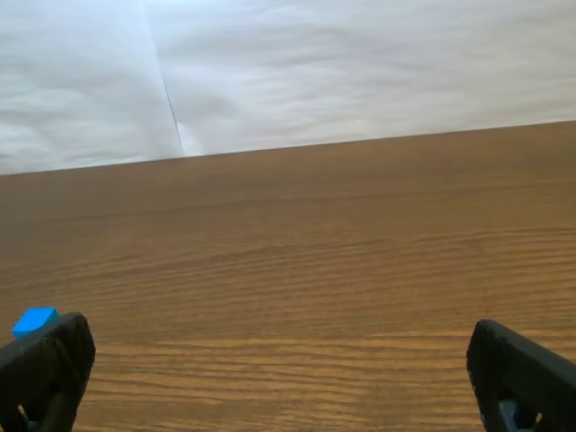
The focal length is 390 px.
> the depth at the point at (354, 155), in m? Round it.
Around 0.58 m
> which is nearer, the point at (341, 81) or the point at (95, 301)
The point at (95, 301)
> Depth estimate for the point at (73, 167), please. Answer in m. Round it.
Around 0.69 m
